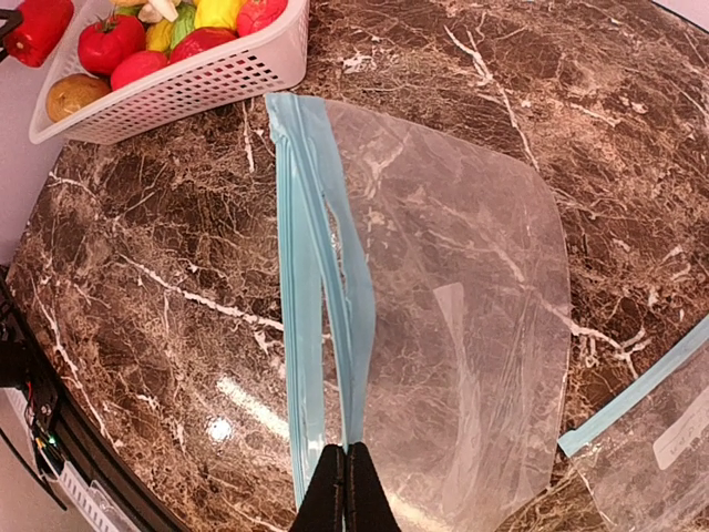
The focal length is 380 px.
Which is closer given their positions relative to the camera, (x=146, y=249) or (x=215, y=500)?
(x=215, y=500)

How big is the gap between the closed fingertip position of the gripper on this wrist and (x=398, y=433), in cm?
17.5

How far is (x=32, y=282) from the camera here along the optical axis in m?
0.408

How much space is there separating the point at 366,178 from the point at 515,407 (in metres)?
0.204

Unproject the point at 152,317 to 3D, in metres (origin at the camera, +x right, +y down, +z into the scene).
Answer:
(-0.183, 0.048, 0.329)

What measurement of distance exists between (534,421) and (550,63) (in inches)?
11.61

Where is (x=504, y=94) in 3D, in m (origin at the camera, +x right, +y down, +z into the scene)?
(0.134, -0.144, 0.277)

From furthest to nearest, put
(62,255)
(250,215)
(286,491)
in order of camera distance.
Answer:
(62,255)
(250,215)
(286,491)

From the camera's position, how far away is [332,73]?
326 mm

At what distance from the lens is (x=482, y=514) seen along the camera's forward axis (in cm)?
22.2

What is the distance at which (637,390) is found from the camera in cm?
20.5

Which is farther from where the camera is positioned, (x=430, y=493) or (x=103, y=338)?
(x=103, y=338)

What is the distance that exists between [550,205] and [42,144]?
65.8cm

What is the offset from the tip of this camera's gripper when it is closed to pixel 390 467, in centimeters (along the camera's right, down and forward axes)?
(3.3, 9.3, 15.4)

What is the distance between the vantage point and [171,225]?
1.125ft

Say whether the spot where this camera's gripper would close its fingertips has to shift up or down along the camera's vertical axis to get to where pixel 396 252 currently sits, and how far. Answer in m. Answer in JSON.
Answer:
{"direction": "up", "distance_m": 0.063}

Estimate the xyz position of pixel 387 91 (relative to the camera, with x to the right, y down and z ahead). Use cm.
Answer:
(3.7, -15.3, 30.6)

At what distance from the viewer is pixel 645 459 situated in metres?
0.190

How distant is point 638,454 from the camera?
19.3 cm

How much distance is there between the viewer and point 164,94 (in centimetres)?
29.2

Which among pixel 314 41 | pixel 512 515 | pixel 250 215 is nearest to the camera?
pixel 512 515

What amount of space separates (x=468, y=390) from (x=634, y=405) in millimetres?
128

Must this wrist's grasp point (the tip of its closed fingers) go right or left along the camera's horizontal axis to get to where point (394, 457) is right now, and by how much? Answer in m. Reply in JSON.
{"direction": "right", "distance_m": 0.036}

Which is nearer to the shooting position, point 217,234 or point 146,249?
point 217,234

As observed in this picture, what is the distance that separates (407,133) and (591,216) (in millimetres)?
159

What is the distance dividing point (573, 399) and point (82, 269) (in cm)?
50.0

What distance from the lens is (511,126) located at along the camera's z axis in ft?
0.886
